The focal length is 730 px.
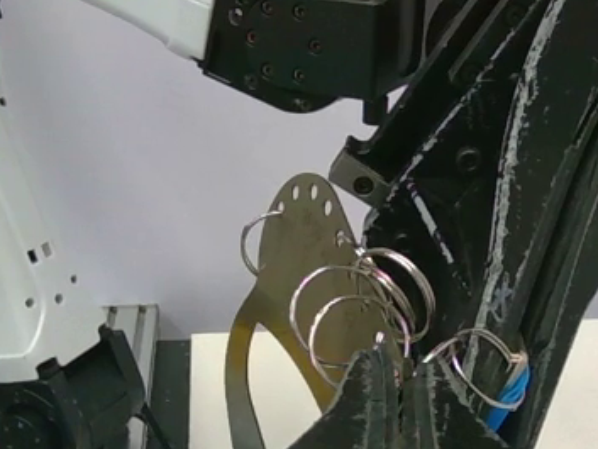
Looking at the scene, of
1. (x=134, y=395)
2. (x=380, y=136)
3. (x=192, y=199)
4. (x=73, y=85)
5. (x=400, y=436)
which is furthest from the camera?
(x=192, y=199)

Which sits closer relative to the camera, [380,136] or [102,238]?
[380,136]

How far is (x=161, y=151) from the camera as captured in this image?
76.4 cm

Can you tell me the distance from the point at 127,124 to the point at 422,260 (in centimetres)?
59.7

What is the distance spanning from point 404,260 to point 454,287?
21 millimetres

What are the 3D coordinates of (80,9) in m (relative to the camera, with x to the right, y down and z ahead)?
(-0.191, -0.190, 0.705)

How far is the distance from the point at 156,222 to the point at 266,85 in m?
0.511

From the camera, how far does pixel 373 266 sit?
7.71 inches

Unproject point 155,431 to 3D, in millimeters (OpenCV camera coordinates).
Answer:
(-111, 163, 586)

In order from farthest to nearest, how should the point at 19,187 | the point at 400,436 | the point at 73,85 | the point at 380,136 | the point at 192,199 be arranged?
1. the point at 192,199
2. the point at 73,85
3. the point at 19,187
4. the point at 380,136
5. the point at 400,436

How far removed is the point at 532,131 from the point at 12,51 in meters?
0.642

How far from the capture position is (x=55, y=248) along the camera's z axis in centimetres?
47.6

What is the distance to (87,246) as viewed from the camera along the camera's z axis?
2.628ft

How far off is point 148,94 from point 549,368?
0.634 metres

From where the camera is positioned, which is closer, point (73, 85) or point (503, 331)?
point (503, 331)

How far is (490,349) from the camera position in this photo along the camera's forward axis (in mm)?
153

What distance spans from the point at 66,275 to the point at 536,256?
0.377m

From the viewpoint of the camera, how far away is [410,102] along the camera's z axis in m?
0.214

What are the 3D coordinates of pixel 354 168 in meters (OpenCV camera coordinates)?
(0.017, -0.016, 0.219)

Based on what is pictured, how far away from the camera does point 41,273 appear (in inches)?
18.26

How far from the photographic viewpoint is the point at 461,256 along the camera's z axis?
18.4 cm

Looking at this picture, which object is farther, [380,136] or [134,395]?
[134,395]

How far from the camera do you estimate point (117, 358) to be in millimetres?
498
